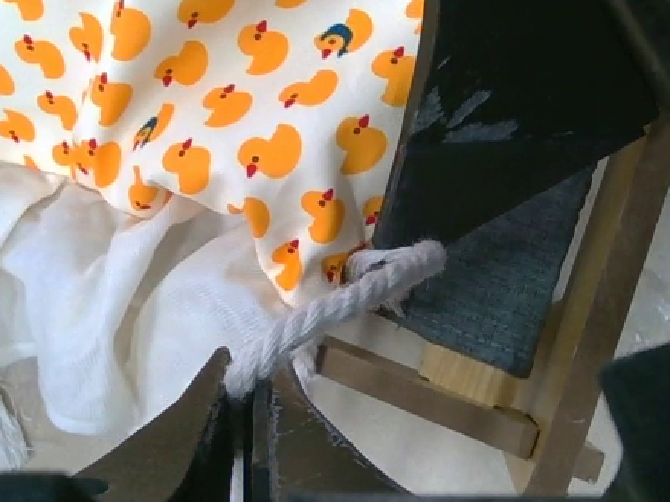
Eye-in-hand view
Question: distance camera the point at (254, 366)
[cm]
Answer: 11.8

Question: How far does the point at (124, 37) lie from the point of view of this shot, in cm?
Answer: 17.4

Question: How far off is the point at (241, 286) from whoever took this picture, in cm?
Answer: 19.2

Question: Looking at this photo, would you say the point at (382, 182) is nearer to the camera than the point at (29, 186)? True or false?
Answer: true

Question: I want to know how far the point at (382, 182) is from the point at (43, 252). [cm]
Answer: 11.5

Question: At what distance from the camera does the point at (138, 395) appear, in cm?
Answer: 21.5

